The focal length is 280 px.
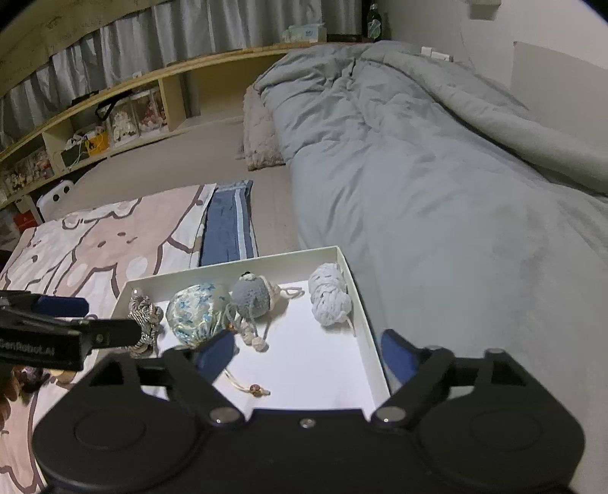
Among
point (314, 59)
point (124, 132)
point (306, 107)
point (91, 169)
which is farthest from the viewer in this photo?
point (124, 132)

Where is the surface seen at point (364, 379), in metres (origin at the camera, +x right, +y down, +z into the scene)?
(0.056, 0.123, 0.278)

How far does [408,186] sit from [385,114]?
0.862 ft

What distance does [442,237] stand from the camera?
250 mm

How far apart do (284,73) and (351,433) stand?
0.814 m

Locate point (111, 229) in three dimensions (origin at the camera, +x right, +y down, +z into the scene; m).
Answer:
(-0.473, -0.081, 0.544)

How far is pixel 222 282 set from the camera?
0.377 meters

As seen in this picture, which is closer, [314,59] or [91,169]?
[314,59]

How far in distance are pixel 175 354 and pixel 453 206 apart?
0.937 ft

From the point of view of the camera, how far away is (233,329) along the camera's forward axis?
332 mm

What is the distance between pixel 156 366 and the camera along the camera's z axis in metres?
0.074

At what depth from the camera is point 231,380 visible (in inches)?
11.20

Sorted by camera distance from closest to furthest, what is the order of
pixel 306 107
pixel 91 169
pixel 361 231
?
pixel 361 231 < pixel 306 107 < pixel 91 169

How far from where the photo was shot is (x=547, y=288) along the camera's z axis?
0.581 ft

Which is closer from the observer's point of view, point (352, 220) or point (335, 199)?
point (352, 220)

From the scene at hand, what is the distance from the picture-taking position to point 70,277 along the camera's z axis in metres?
0.433

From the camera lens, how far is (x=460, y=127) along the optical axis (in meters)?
0.461

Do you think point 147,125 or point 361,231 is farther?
point 147,125

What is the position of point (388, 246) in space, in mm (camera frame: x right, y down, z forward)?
(83, -18, 297)

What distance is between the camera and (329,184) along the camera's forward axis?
44.3 cm

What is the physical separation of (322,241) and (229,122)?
0.884m

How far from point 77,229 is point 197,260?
0.462 meters

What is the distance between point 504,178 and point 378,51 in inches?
24.52
